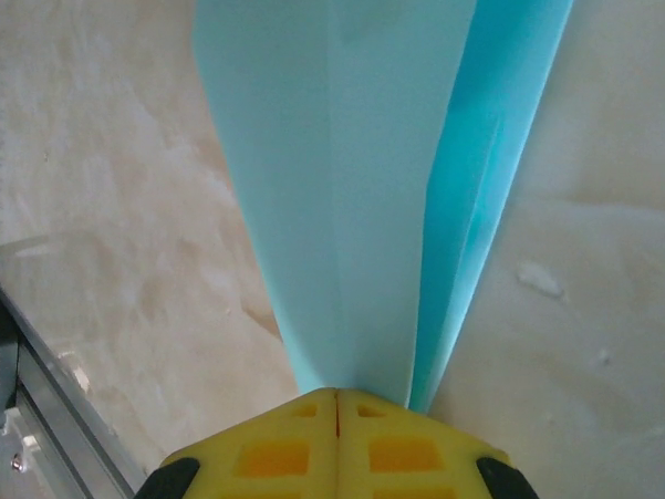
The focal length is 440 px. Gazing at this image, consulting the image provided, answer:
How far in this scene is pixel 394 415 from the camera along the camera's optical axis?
0.253 feet

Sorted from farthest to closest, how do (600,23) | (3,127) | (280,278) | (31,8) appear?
(3,127) → (31,8) → (280,278) → (600,23)

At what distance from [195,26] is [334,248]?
0.077m

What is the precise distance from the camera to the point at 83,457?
0.194 metres

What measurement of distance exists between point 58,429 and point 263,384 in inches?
6.38

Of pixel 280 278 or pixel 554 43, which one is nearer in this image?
pixel 554 43

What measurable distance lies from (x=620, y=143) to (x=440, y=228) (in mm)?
30

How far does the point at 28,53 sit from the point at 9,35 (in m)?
0.029

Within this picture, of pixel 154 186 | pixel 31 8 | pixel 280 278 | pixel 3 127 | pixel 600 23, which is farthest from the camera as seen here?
pixel 3 127

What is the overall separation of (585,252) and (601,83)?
2.5cm

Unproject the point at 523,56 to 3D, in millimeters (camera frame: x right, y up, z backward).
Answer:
(30, 30, -67)

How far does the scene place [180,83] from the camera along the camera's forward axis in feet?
0.415

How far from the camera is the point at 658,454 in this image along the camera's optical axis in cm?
6.1

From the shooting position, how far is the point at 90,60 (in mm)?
162

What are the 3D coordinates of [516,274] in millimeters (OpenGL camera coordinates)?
(30, -4, -72)

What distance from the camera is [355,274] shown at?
9.2cm

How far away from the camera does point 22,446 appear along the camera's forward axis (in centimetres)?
23.6

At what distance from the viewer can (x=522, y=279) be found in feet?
0.233

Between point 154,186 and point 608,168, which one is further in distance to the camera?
point 154,186

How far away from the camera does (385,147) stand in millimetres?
85

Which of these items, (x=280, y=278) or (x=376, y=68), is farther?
(x=280, y=278)

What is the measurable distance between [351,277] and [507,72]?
0.048 metres

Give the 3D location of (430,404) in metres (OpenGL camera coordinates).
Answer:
(0.019, -0.030, -0.083)
